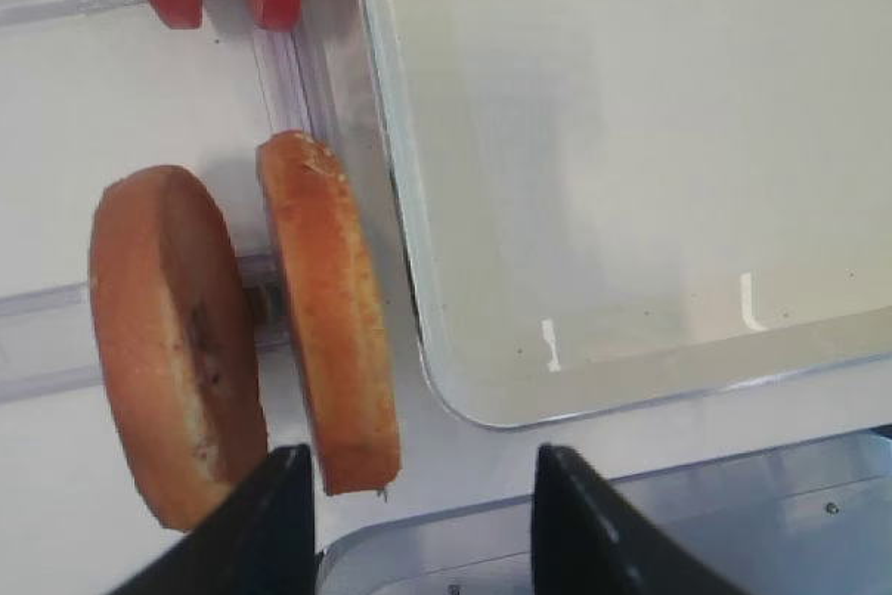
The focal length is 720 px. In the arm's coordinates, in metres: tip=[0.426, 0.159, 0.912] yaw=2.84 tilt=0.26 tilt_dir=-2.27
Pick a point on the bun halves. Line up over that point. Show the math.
Bun halves: pixel (244, 341)
Spot straight below the gripper: (405, 407)
Gap right in the picture ≈ -0.042 m
Gap up in the picture ≈ 0.005 m
Picture right, in the arm's axes = (cos(yaw), sin(yaw)) = (cos(2.84), sin(2.84)) = (-0.955, 0.297)
Picture up, in the arm's axes = (-sin(yaw), cos(yaw)) = (-0.297, -0.955)
Move = gap right × picture right + gap up × picture up = -0.042 × (-0.955, 0.297) + 0.005 × (-0.297, -0.955) = (0.039, -0.017) m
Target = tip + move = (0.426, 0.159) + (0.039, -0.017) = (0.465, 0.142) m
Distance to move = √(0.039² + (-0.017)²) = 0.043 m
Lined up before the move (within 0.02 m)? 0.043 ≥ 0.02, so no
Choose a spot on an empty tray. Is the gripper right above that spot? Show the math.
Empty tray: pixel (626, 179)
Spot straight below the gripper: (405, 407)
Gap right in the picture ≈ 0.086 m
Gap up in the picture ≈ 0.054 m
Picture right, in the arm's axes = (cos(yaw), sin(yaw)) = (cos(2.84), sin(2.84)) = (-0.955, 0.297)
Picture up, in the arm's axes = (-sin(yaw), cos(yaw)) = (-0.297, -0.955)
Move = gap right × picture right + gap up × picture up = 0.086 × (-0.955, 0.297) + 0.054 × (-0.297, -0.955) = (-0.098, -0.026) m
Target = tip + move = (0.426, 0.159) + (-0.098, -0.026) = (0.328, 0.133) m
Distance to move = √((-0.098)² + (-0.026)²) = 0.101 m
Lined up (within 0.02 m)? 0.101 ≥ 0.02, so no
